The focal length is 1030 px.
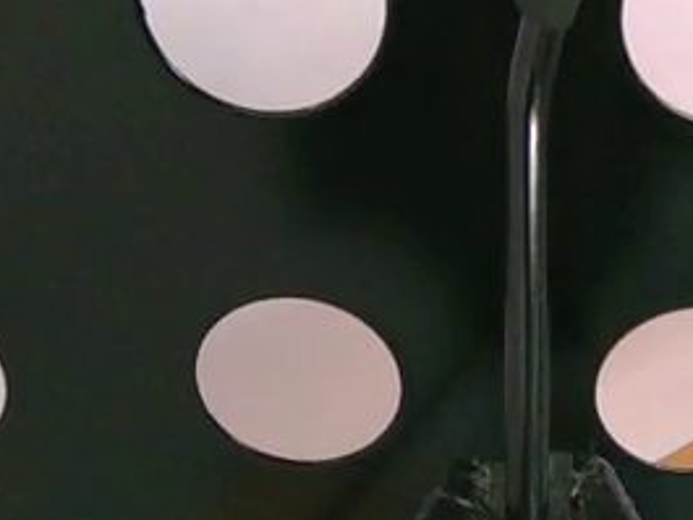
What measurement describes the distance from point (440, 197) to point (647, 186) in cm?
2.4

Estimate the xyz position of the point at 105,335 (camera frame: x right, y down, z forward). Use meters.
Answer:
(-0.029, 0.009, 0.136)

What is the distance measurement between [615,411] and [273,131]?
0.183ft

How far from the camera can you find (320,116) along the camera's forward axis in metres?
0.113

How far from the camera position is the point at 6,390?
5.76 inches

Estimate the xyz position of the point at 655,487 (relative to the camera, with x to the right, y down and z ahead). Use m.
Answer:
(0.041, 0.030, 0.135)

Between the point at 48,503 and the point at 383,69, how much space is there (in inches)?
3.33

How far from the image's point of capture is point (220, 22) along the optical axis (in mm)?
109

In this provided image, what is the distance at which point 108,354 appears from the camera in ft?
0.452

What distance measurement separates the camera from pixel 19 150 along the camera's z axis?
12.3 centimetres

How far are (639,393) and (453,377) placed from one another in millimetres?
24

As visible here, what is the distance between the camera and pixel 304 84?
0.366 ft

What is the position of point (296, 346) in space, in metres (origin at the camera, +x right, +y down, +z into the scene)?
(-0.006, 0.011, 0.132)

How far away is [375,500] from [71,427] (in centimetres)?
4.2

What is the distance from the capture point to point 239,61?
11.1cm

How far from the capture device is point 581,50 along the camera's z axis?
0.106m

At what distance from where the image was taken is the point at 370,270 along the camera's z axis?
125mm
